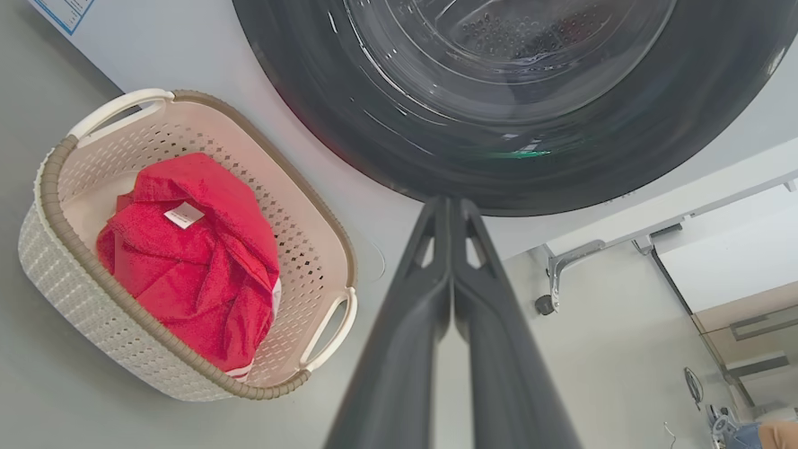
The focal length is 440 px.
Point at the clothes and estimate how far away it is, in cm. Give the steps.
Pixel: (181, 268)
Opposite edges: (128, 194), (274, 311)
Size in the image = √((274 − 128)² + (311 − 194)²) = 187 px
Actual size ≈ 17.9 cm
Depth = focal length × actual size ÷ size in the image = 440 × 17.9 ÷ 187 = 42.1 cm
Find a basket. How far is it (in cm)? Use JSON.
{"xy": [74, 268], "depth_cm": 29.9}
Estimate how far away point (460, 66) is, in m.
0.461
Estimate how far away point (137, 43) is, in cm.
47.2
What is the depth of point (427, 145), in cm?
45.1
